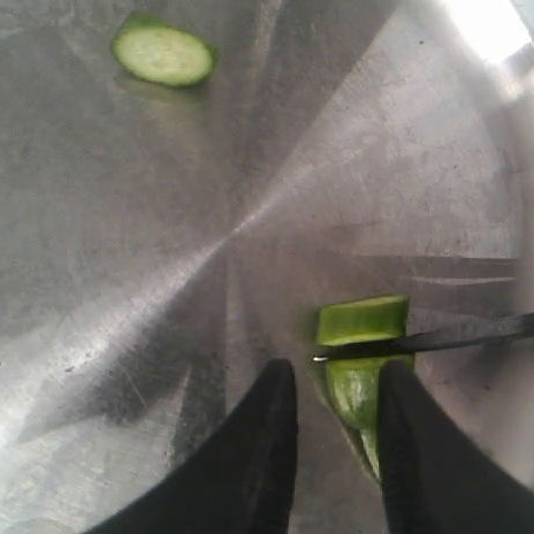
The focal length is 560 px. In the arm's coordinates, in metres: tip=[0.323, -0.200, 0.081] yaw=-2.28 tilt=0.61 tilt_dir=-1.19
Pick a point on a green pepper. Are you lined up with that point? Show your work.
Green pepper: at (361, 367)
Where the gripper would land, going straight down: (283, 386)
Error right in the picture ~ 0.018 m
Error up in the picture ~ 0.006 m
Picture right, in the arm's axes = (cos(yaw), sin(yaw)) = (cos(-2.28), sin(-2.28)) = (-0.651, -0.759)
Picture up, in the arm's axes = (-sin(yaw), cos(yaw)) = (0.759, -0.651)
Move = error right * picture right + error up * picture up = 0.018 * (-0.651, -0.759) + 0.006 * (0.759, -0.651) = (-0.007, -0.018) m
Goal = tip + move = (0.323, -0.200) + (-0.007, -0.018) = (0.316, -0.218) m
Length of the move = sqrt((-0.007)**2 + (-0.018)**2) = 0.019 m
Lined up (within 0.02 m)? 0.019 < 0.02, so yes
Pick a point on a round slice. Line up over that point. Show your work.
Round slice: at (161, 52)
Where the gripper would land, going straight down: (283, 386)
Error right in the picture ~ -0.040 m
Error up in the picture ~ 0.092 m
Picture right, in the arm's axes = (cos(yaw), sin(yaw)) = (cos(-2.28), sin(-2.28)) = (-0.651, -0.759)
Picture up, in the arm's axes = (-sin(yaw), cos(yaw)) = (0.759, -0.651)
Move = error right * picture right + error up * picture up = -0.040 * (-0.651, -0.759) + 0.092 * (0.759, -0.651) = (0.096, -0.030) m
Goal = tip + move = (0.323, -0.200) + (0.096, -0.030) = (0.419, -0.230) m
Length of the move = sqrt(0.096**2 + (-0.030)**2) = 0.101 m
Lined up already (within 0.02 m)? 0.101 >= 0.02, so no
